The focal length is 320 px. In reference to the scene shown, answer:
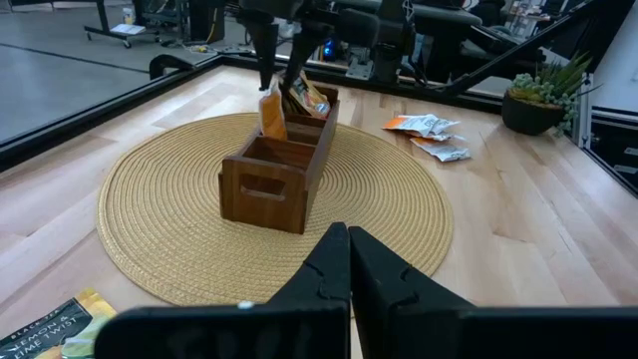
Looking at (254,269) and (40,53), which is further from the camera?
(40,53)

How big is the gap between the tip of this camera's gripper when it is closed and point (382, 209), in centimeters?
23.6

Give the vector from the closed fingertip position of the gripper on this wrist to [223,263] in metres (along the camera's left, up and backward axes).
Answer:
(0.088, -0.046, -0.147)

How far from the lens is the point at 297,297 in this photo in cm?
6.0

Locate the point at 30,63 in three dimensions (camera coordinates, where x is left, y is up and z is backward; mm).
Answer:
(2322, 944, -2549)

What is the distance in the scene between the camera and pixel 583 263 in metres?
0.31

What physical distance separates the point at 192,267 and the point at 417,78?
639mm

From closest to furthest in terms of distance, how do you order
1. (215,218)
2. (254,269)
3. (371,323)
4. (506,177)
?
(371,323) → (254,269) → (215,218) → (506,177)

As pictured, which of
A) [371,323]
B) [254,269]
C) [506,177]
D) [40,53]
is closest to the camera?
[371,323]

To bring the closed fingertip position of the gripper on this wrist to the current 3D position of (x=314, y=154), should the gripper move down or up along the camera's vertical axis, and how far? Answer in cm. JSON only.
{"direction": "up", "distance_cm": 4.6}

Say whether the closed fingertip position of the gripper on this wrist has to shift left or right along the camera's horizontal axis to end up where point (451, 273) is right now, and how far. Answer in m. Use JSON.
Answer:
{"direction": "right", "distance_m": 0.101}

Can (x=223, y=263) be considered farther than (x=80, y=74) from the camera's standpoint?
No

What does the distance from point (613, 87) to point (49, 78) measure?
313.3 cm

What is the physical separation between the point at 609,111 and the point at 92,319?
0.84 meters

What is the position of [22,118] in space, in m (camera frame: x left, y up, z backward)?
(1.705, 0.362, -1.821)

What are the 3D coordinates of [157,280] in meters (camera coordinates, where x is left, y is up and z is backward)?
(0.121, -0.073, -0.236)

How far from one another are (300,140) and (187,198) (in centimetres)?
14.4

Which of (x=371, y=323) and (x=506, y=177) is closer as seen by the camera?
(x=371, y=323)

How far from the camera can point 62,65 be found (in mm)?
2576

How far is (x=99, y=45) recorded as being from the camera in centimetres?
310.8

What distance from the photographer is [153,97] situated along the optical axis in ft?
1.70

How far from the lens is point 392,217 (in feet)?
1.08

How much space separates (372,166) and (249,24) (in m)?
0.21

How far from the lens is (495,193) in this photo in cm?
39.6

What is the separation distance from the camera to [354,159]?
424mm

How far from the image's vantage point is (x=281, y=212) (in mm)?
288

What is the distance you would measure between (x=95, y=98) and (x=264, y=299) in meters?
2.48
